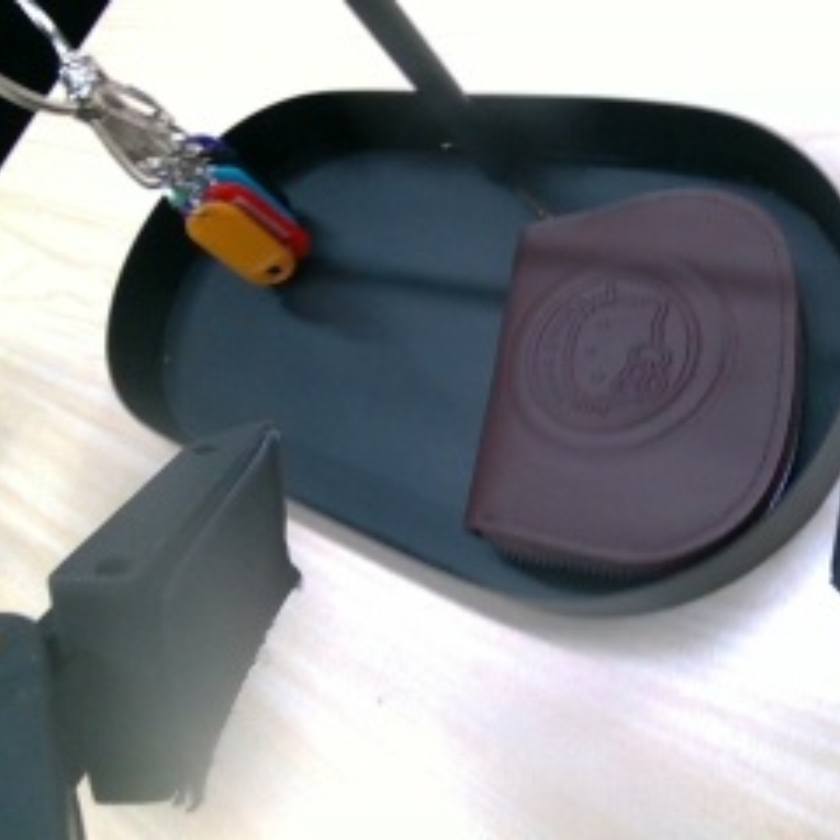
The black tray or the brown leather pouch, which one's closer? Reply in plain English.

It looks like the brown leather pouch is nearer.

